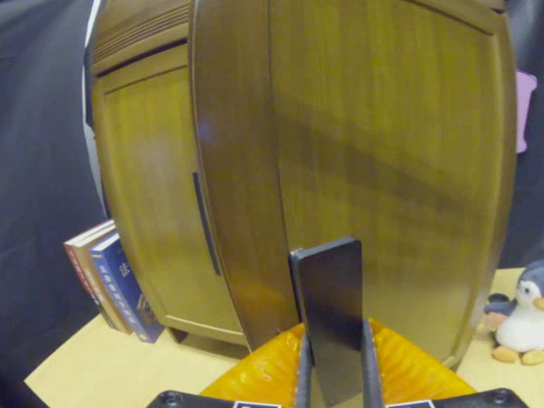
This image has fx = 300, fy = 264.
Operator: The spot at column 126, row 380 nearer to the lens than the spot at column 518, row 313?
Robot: No.
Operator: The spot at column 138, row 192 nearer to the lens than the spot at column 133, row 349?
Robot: Yes.
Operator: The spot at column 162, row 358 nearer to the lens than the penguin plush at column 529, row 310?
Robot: No.
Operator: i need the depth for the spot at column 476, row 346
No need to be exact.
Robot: Roughly 40 centimeters.
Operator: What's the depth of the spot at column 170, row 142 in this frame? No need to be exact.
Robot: Roughly 36 centimeters.
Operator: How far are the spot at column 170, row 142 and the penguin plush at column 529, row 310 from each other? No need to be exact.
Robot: Roughly 62 centimeters.
